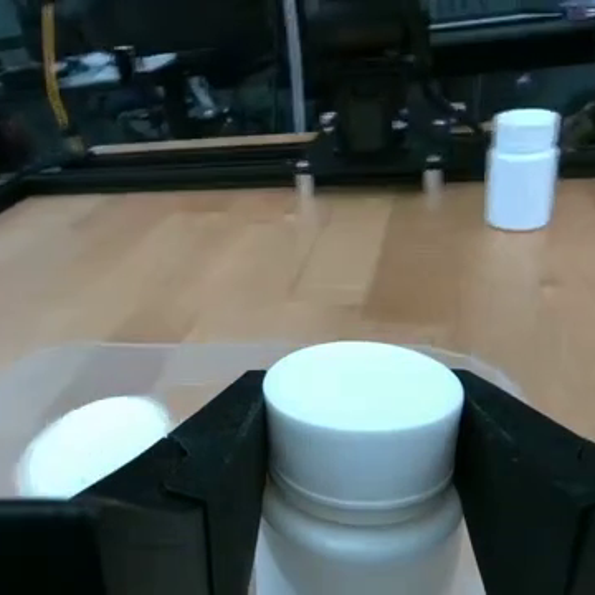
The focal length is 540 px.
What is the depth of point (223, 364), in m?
0.276
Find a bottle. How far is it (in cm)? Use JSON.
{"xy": [523, 154], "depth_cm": 33.5}
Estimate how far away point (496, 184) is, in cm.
35.3
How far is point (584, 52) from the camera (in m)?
0.706
